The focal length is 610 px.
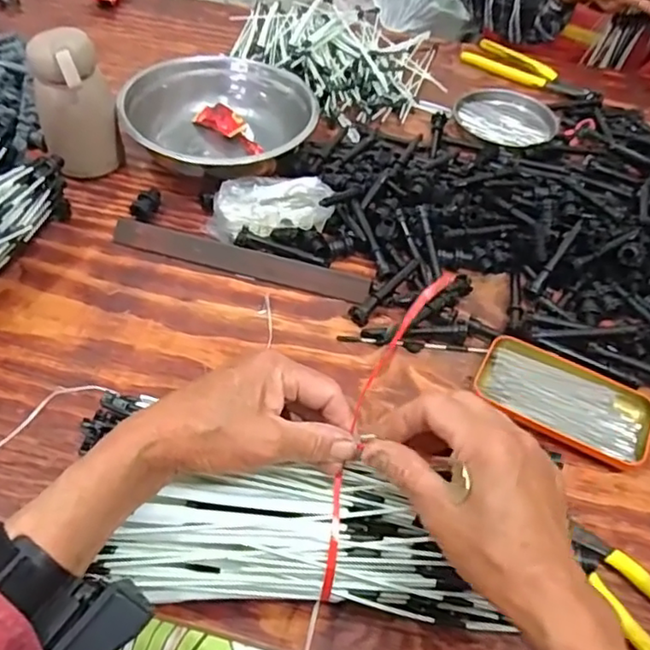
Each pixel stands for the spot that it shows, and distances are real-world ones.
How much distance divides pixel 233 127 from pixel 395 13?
880 mm

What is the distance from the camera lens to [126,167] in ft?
2.43

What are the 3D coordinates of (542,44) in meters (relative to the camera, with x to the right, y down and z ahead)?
(0.423, -0.544, 1.193)

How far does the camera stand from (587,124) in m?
0.83

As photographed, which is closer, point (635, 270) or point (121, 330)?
point (121, 330)

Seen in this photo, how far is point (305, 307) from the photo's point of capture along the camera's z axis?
1.960 feet

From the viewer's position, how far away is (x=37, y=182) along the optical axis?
56.4 cm

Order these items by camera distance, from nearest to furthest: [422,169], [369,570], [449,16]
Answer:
[369,570] → [422,169] → [449,16]

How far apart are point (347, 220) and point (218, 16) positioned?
25.94 inches

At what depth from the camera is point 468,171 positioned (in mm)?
730

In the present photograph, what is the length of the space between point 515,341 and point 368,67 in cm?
48.9

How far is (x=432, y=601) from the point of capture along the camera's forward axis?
0.39 metres

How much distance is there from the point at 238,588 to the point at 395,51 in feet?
2.71

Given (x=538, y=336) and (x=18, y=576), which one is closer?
(x=18, y=576)

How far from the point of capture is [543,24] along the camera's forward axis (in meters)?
1.09

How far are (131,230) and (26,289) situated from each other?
0.384 ft

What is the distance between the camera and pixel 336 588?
15.07 inches

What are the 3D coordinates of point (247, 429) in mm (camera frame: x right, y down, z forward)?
(-44, 59, 344)

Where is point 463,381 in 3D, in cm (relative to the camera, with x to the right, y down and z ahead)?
(12.6, 5.1, 55.9)

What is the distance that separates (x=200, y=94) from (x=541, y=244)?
0.46m

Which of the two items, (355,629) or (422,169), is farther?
(422,169)

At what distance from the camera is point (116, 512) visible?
0.34m

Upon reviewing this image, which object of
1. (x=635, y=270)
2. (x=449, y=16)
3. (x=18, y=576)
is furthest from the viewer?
(x=449, y=16)
